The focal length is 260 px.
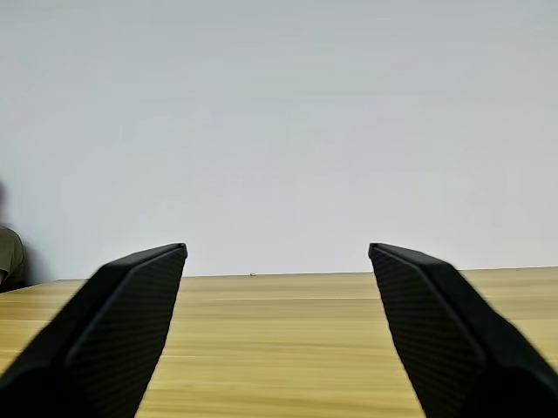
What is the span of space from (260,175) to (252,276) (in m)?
0.267

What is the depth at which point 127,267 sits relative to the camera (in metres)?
0.069

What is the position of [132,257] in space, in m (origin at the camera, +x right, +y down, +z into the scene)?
(-0.043, 0.009, 0.077)

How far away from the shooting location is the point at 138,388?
0.070 metres

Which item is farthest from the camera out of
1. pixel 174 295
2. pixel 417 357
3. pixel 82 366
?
pixel 174 295

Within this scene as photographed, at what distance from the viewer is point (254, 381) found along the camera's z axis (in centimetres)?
27.4

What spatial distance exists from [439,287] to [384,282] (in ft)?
0.099

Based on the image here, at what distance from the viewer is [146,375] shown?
7.4 cm

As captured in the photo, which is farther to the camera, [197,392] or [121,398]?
[197,392]

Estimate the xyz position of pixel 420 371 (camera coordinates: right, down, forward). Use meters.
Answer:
(0.038, 0.039, 0.071)

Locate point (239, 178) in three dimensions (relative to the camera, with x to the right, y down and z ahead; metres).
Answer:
(-0.099, -0.119, 0.661)

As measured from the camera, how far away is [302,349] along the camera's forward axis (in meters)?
0.330

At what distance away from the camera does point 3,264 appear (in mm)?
734

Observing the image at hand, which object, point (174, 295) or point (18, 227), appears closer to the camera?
point (174, 295)

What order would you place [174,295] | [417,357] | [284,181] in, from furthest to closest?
[284,181] > [174,295] > [417,357]

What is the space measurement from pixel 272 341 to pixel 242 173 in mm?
423

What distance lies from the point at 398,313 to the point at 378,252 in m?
0.022

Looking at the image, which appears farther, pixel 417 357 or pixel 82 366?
pixel 417 357

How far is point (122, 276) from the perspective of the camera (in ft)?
0.217

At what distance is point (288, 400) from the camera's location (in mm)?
245

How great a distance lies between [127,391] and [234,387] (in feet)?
0.772

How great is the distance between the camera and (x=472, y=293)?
0.202 feet
